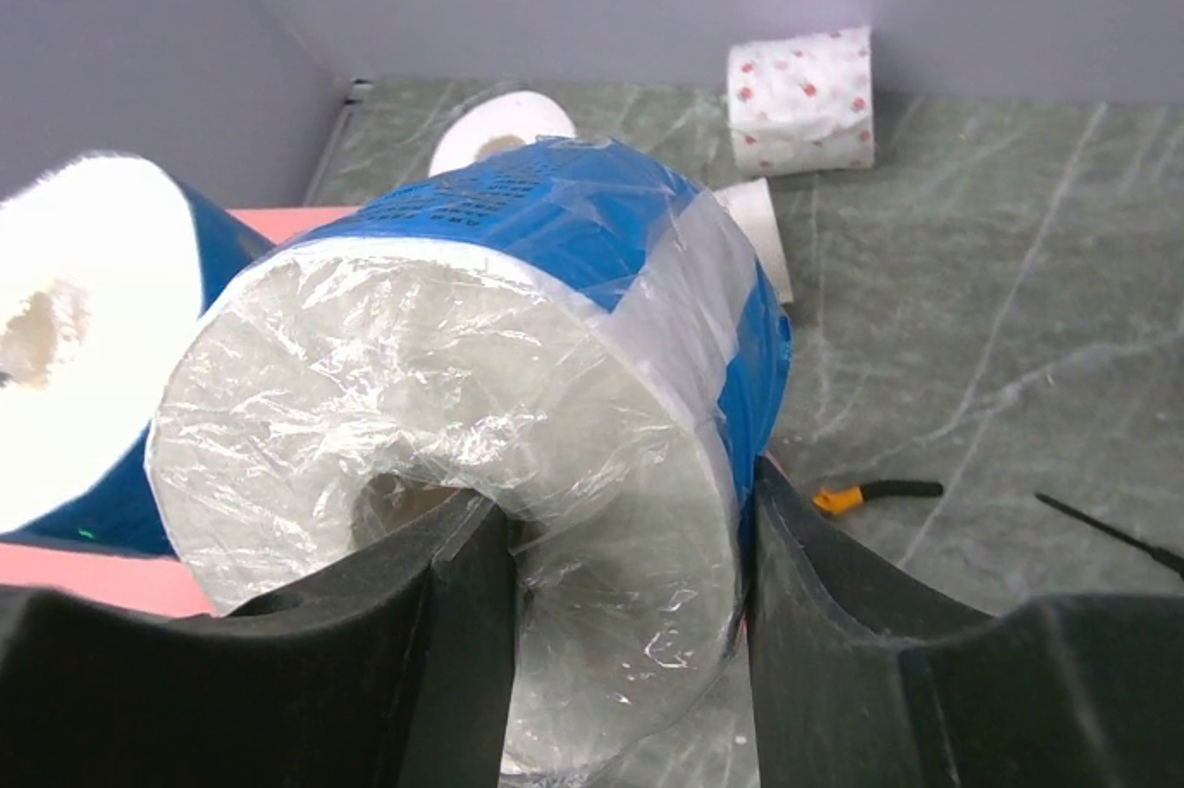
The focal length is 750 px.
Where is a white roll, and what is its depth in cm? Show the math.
Pixel: (799, 81)
Edges: (728, 108), (872, 97)
Apparent size = sqrt((872 - 728)^2 + (108 - 97)^2) = 144 px
True size ≈ 11.5 cm
Distance = focal length * true size / apparent size = 750 * 11.5 / 144 = 59.9 cm
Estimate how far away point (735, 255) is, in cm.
14.9
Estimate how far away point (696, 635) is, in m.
0.121
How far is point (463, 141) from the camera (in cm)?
52.3
